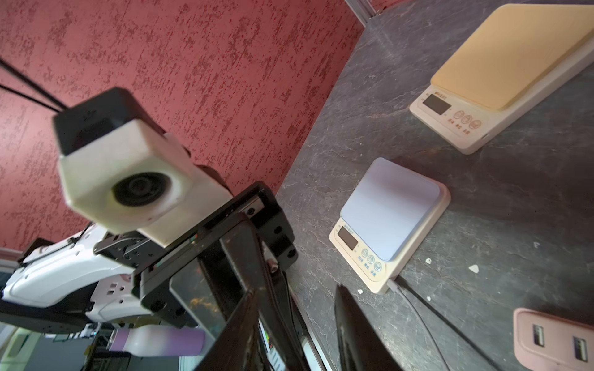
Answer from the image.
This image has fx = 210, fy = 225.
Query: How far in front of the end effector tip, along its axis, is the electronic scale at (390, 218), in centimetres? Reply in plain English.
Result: Depth-wise, along the approach, the electronic scale at (390, 218) lies in front of the fingers by 19.4cm.
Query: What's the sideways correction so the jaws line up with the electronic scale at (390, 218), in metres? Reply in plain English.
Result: To line the gripper up with the electronic scale at (390, 218), it needs to move 0.143m to the right.
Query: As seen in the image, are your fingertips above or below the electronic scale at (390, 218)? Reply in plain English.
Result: The fingertips appear below the electronic scale at (390, 218) in the image.
